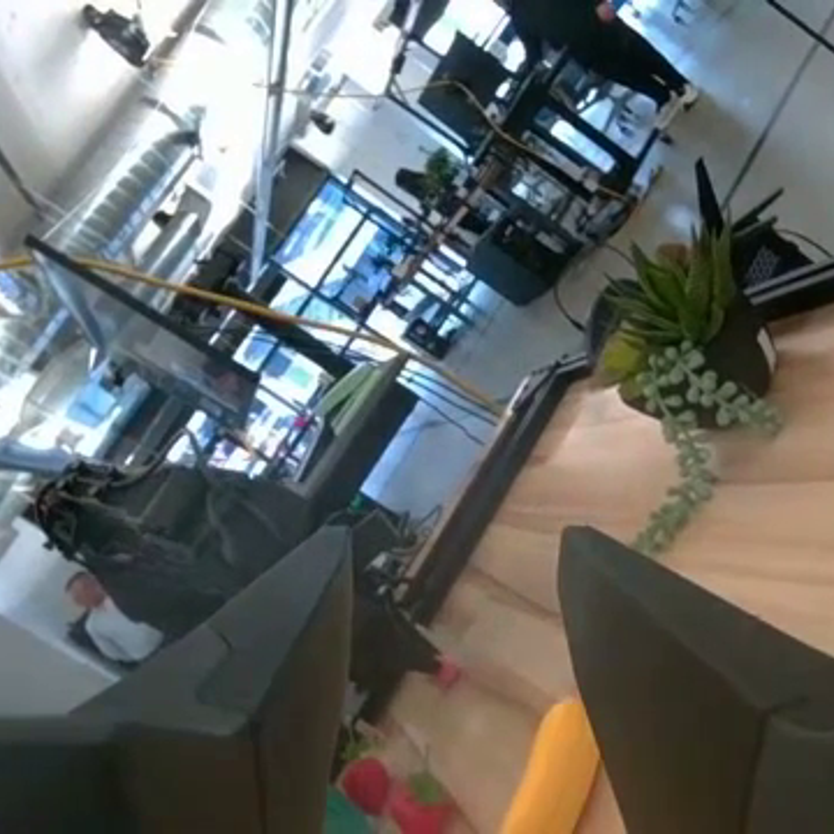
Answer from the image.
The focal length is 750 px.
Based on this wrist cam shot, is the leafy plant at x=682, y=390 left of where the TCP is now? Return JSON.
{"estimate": false}
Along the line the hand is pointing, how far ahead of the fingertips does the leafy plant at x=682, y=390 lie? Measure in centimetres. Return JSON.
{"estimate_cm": 33.4}
